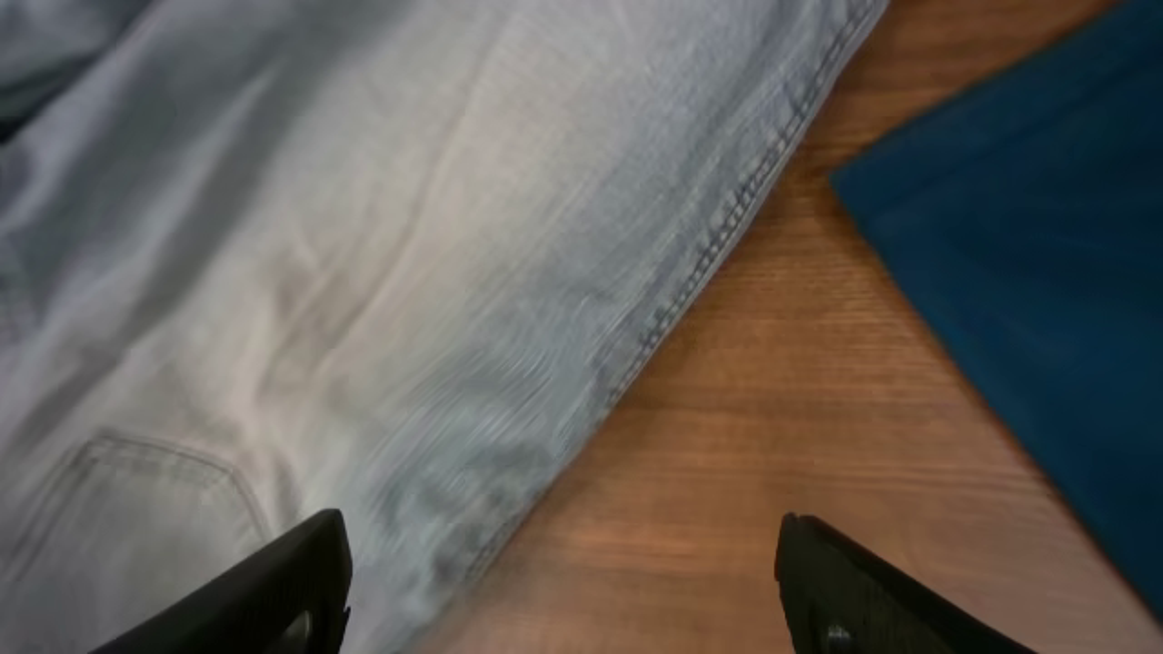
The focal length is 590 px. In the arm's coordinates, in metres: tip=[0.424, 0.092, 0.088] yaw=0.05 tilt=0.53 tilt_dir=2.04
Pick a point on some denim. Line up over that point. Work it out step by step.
Denim: at (377, 215)
Spot straight below the gripper: (647, 446)
Gap right in the image ≈ -0.102 m
Gap up in the image ≈ 0.081 m
Image right, in the arm's axes = (cos(yaw), sin(yaw)) = (cos(0.05), sin(0.05)) = (0.999, 0.050)
Image up, in the arm's axes = (-sin(yaw), cos(yaw)) = (-0.050, 0.999)
Move = gap right × image right + gap up × image up = -0.102 × (0.999, 0.050) + 0.081 × (-0.050, 0.999) = (-0.106, 0.076) m
New position = tip + move = (0.424, 0.092) + (-0.106, 0.076) = (0.318, 0.168) m
Length of the move = √((-0.106)² + 0.076²) = 0.130 m
Lined up already (within 0.02 m)? 0.130 ≥ 0.02, so no
